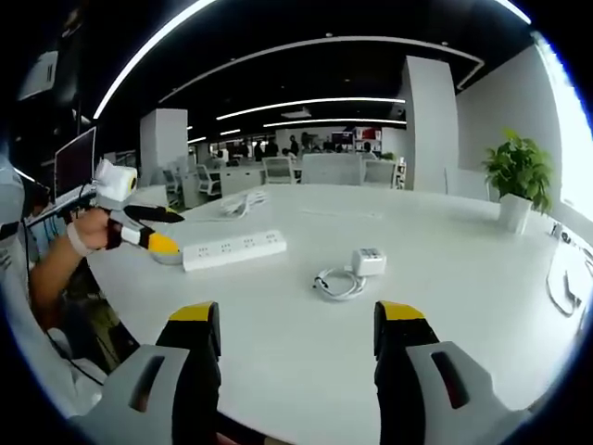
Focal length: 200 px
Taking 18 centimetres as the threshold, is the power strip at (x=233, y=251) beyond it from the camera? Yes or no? Yes
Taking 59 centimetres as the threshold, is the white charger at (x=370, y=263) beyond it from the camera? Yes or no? No
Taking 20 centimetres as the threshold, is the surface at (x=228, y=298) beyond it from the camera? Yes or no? Yes
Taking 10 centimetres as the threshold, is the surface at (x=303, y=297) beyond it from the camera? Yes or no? Yes
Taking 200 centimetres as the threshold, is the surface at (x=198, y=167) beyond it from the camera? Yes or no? Yes
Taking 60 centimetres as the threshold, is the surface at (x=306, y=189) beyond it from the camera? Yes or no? Yes
